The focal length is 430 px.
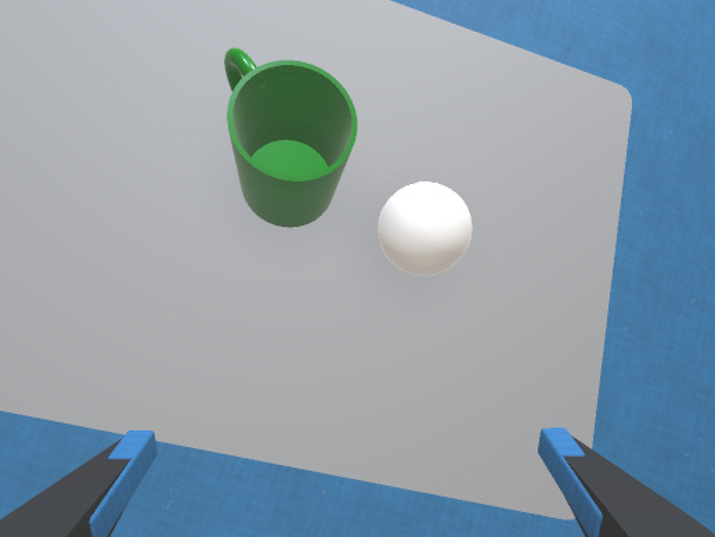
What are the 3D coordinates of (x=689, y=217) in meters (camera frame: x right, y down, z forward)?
(0.306, -0.047, 0.398)

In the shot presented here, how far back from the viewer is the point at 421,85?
14.51 inches

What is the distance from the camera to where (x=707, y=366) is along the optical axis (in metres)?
0.376

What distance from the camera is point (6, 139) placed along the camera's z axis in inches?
11.86

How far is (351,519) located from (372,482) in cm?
2.8

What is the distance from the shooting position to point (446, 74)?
14.75 inches

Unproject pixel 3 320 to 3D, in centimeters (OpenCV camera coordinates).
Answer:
(-23.0, 3.4, 28.3)

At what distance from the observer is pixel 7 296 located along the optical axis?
0.285 m

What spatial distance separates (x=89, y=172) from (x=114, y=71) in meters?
0.079

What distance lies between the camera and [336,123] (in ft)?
0.910

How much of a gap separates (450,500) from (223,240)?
0.253 meters

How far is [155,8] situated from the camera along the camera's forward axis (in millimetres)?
336

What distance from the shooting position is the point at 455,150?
364 mm
